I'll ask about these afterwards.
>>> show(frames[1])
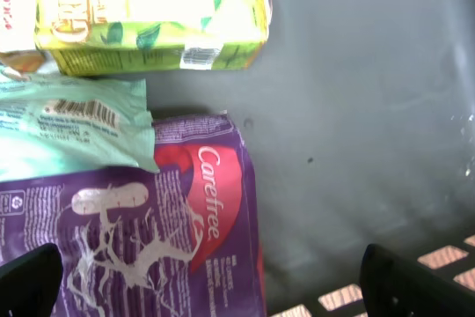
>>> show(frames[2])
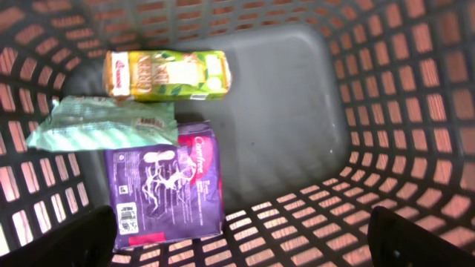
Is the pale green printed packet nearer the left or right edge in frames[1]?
Left.

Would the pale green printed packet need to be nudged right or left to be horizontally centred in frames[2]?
Right.

